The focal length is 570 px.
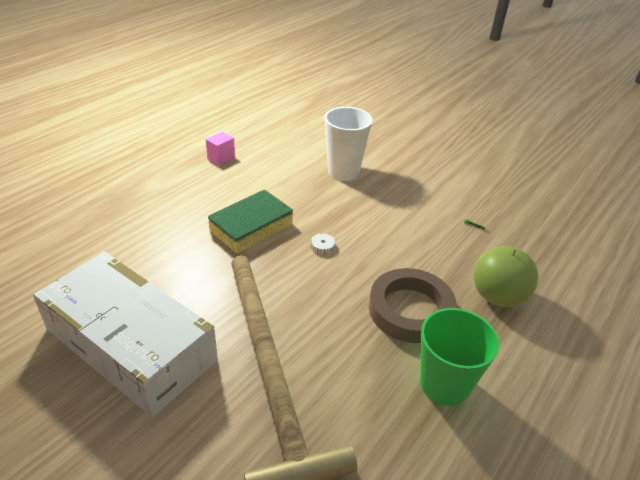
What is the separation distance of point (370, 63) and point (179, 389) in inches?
38.62

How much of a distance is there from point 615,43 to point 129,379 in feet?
5.060

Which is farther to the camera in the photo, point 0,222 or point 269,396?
point 0,222

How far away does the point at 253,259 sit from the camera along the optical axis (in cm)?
82.0

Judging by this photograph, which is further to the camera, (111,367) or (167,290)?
(167,290)

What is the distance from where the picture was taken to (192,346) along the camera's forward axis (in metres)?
0.622

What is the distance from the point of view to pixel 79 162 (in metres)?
0.987

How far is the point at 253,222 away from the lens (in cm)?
83.7

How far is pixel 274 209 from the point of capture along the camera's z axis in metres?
0.864

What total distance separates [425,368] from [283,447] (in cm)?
17.6

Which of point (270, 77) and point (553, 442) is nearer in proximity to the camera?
point (553, 442)

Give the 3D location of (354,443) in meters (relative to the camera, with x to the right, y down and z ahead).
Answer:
(0.037, 0.217, 0.607)

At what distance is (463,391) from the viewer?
2.047 feet

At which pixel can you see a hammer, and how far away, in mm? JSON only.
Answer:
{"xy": [282, 399], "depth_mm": 615}

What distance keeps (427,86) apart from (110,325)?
922mm

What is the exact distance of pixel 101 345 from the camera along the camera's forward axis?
61.2 cm

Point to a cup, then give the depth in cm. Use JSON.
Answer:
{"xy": [346, 141], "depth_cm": 92.1}

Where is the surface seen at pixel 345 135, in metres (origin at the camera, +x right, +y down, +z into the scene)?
(0.041, -0.168, 0.913)

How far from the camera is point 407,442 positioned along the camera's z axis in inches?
24.05
